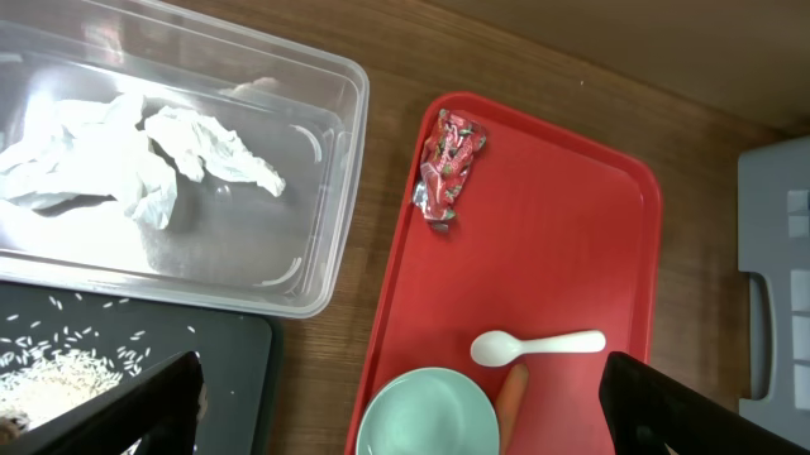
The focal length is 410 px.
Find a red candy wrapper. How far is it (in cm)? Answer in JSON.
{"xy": [457, 138], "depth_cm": 40.5}
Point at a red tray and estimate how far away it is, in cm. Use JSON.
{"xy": [538, 269], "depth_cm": 42.7}
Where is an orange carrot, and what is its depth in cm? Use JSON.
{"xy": [510, 397], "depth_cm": 37.4}
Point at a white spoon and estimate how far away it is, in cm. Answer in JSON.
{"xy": [496, 348], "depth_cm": 38.6}
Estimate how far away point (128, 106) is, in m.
0.318
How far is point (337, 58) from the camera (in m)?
0.290
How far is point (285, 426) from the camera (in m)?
0.338
